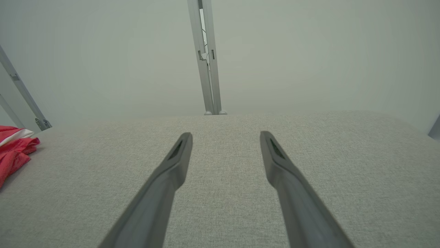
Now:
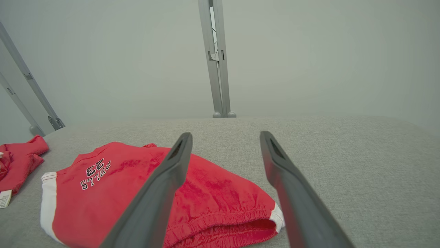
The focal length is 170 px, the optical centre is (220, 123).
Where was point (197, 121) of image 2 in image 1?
[188, 118]
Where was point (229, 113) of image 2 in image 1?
[221, 111]
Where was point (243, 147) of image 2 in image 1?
[232, 141]
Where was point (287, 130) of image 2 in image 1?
[275, 124]
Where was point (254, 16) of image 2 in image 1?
[242, 16]
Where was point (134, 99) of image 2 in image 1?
[124, 99]
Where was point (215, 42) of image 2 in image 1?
[205, 42]
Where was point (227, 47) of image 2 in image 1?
[217, 47]
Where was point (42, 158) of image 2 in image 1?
[29, 157]
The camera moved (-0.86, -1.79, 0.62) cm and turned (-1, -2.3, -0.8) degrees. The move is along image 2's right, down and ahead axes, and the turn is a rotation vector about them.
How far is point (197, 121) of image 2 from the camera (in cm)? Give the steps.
Match in image 1: (188, 118)
Lens distortion: small
With the camera's turn undone = (188, 118) rotated by (1, 2.3, 0.8) degrees = (195, 115)
Parallax in y = 115 - 121 = -6 px, too small to triangulate
Depth ≈ 46.6 cm
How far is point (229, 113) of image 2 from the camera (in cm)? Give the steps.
Match in image 1: (221, 111)
Lens distortion: small
With the camera's turn undone = (221, 111) rotated by (1, 2.3, 0.8) degrees = (228, 108)
Parallax in y = 108 - 113 = -5 px, too small to triangulate
Depth ≈ 76.7 cm
